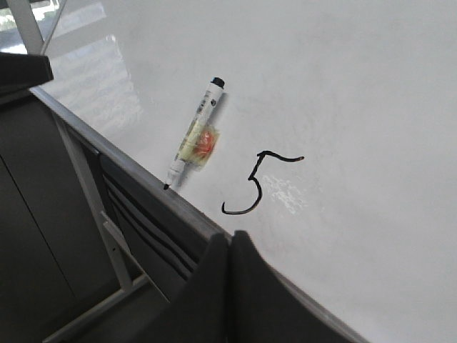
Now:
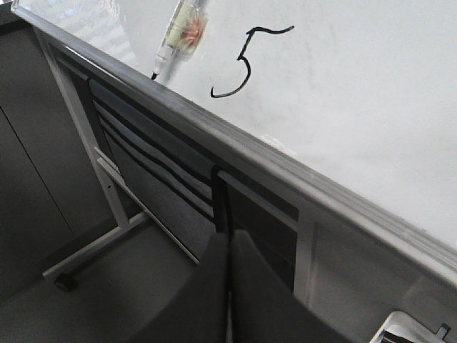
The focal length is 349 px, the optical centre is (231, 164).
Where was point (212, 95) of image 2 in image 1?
[223, 210]
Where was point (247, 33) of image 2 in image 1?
[258, 155]
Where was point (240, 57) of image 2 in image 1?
[251, 178]
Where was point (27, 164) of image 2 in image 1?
[33, 229]
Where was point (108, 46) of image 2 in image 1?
[122, 139]
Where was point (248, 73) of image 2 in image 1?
[259, 196]
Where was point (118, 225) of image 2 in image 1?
[121, 287]
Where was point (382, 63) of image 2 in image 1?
[393, 211]
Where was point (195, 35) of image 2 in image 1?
[207, 150]
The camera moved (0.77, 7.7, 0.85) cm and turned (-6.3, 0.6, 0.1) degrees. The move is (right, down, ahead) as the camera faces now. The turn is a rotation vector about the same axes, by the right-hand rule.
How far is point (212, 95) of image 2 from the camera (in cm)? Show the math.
Match in image 1: (223, 210)
Lens distortion: small
With the camera's turn undone = (223, 210) rotated by (6.3, -0.6, -0.1) degrees = (219, 171)
Parallax in y = 171 - 95 = 76 px
Pixels from centre = 171 - 164 = 7 px
Depth = (focal length * move down - pixels from centre * move ahead) / parallax = (349 * 7.7 - 7 * 0.85) / 76 = (2687.3 - 5.95) / 76 = 2681.35 / 76 = 35.3 cm
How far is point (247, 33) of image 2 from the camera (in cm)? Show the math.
Match in image 1: (258, 155)
Lens distortion: small
With the camera's turn undone = (258, 155) rotated by (6.3, -0.6, -0.1) degrees = (254, 116)
Parallax in y = 116 - 33 = 83 px
Pixels from centre = 116 - 164 = -48 px
Depth = (focal length * move down - pixels from centre * move ahead) / parallax = (349 * 7.7 - (-48) * 0.85) / 83 = (2687.3 - (-40.8)) / 83 = 2728.1 / 83 = 32.9 cm
